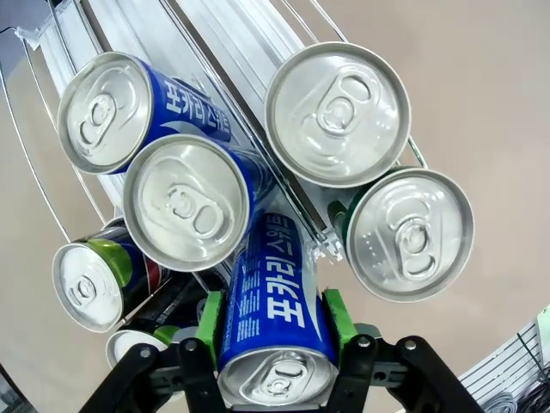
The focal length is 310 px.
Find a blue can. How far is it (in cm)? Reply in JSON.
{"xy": [278, 354], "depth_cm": 9.9}
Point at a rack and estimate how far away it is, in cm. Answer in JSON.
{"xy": [203, 42], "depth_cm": 22.9}
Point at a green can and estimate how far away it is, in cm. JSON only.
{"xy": [404, 230], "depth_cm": 10.6}
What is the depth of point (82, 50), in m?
0.237
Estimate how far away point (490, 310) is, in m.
0.256
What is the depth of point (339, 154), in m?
0.105
